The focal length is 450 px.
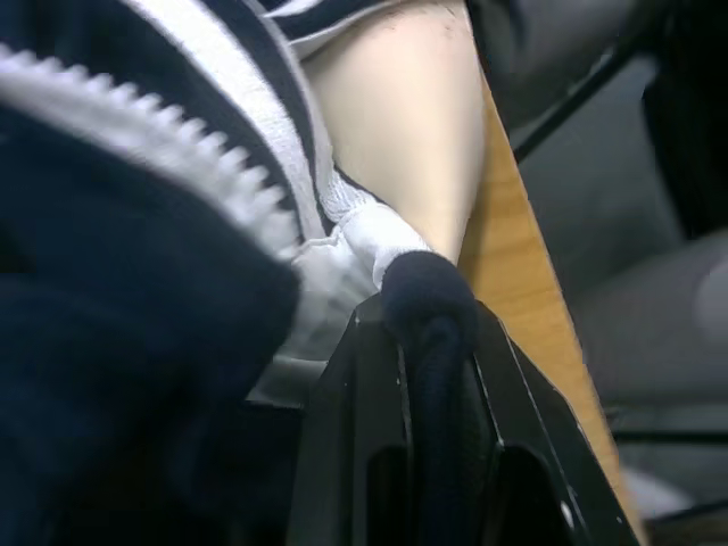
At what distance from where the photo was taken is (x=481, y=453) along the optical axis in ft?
0.199

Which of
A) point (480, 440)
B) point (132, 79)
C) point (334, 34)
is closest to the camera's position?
point (480, 440)

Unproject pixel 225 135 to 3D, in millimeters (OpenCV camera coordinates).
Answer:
(-29, -29, 93)

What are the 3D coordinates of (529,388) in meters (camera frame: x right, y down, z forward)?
(0.025, 0.017, 0.067)

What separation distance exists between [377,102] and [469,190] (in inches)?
1.50

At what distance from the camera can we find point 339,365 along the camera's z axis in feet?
0.237

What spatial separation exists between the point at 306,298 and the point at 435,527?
4.9 cm

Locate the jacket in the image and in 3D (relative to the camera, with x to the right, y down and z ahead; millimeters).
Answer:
(425, 299), at (10, 4, 72)

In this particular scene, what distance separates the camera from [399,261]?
0.085 m

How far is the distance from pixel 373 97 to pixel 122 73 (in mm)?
70

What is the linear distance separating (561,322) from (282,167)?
101mm

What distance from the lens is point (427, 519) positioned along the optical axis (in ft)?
0.200

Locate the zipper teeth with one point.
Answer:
[147,142]

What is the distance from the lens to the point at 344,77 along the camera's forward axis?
134 millimetres

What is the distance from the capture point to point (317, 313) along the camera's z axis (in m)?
0.094

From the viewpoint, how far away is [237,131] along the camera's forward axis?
9.5cm

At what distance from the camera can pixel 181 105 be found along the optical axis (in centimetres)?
8.9

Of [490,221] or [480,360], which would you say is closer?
[480,360]

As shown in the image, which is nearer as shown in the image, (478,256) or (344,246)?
(344,246)
